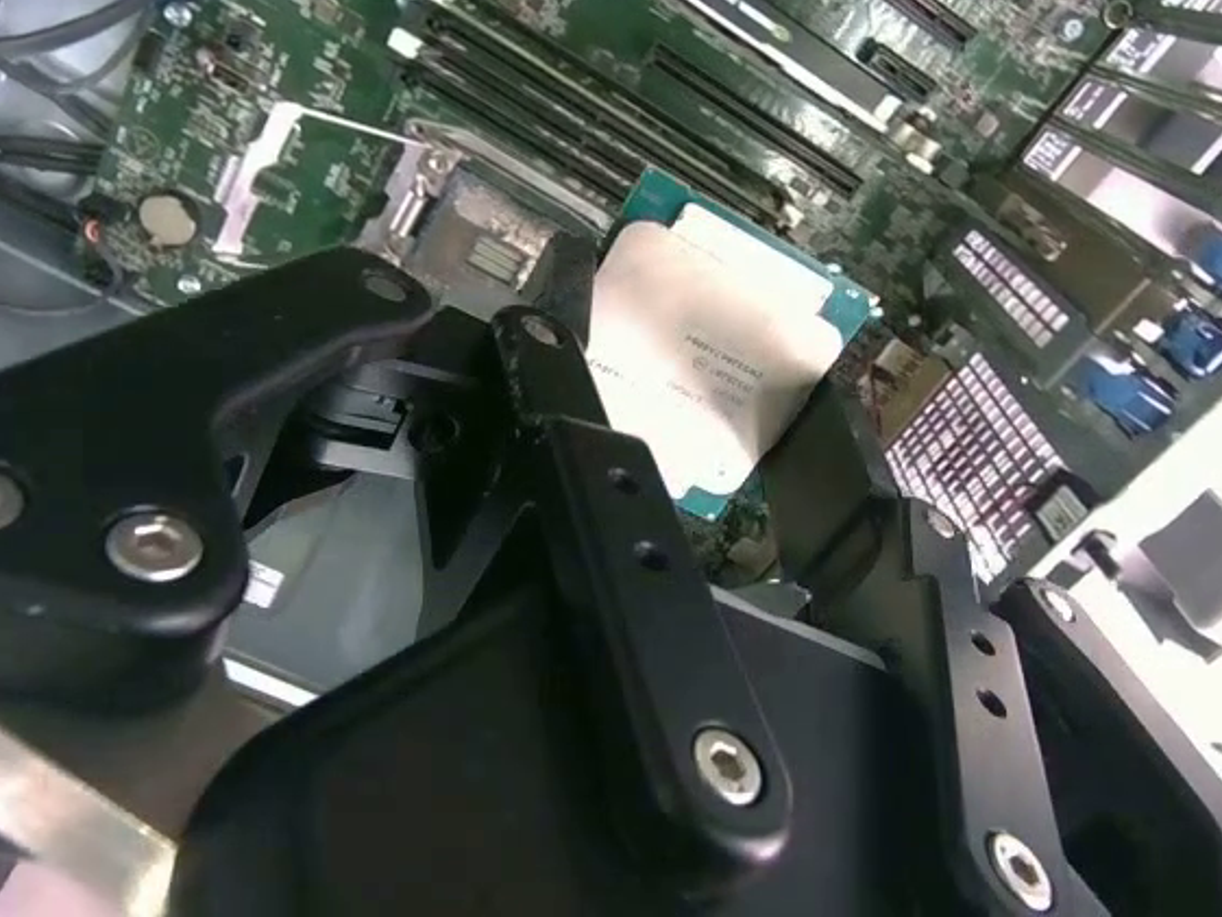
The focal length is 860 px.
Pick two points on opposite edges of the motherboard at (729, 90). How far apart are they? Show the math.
True span: about 33.8 cm
Endpoints: (129, 90), (1066, 90)
Apparent span = 1066 - 129 = 937 px
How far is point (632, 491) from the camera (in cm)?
8.7
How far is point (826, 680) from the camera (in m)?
0.086
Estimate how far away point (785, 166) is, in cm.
32.1
